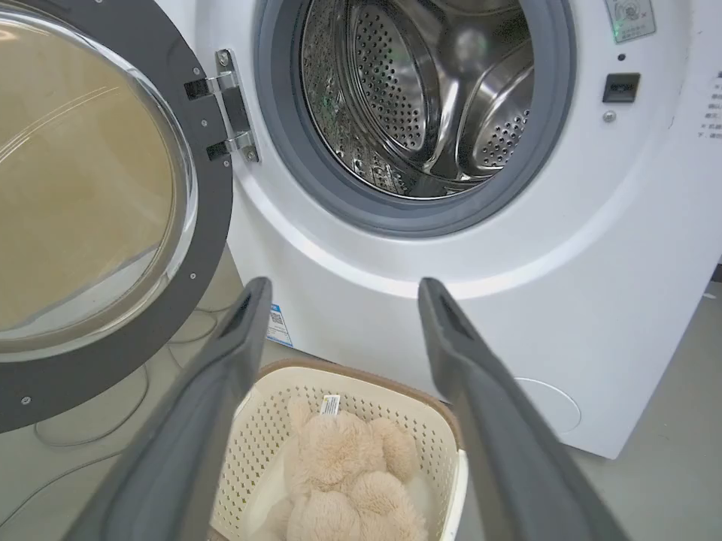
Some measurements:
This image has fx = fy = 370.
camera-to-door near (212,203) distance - 0.470 m
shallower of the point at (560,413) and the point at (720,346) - the point at (560,413)
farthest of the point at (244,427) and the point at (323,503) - the point at (244,427)
